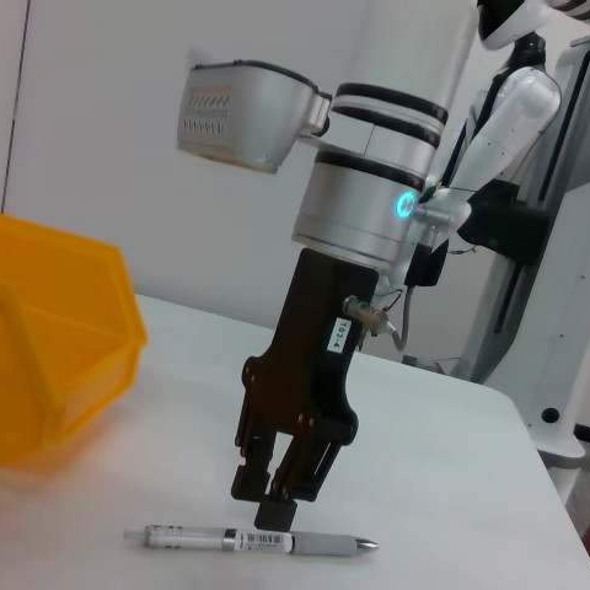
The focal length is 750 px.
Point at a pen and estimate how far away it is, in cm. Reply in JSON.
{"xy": [189, 536], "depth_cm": 40.9}
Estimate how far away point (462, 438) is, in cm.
64.1
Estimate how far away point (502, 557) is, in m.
0.472
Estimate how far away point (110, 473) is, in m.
0.469
